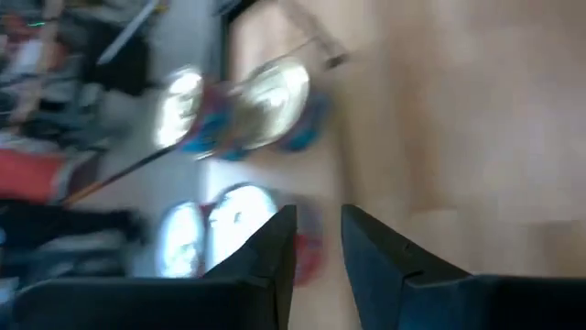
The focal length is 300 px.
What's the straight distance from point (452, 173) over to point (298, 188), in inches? It comes to 5.2 inches.
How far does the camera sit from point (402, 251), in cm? Looks like 6.9 centimetres.
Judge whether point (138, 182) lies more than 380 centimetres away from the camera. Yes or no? no
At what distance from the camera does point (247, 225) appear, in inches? Depth: 8.8 inches.
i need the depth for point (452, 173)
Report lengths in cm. I'd estimate 23.7 centimetres.
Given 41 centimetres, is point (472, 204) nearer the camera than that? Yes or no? yes
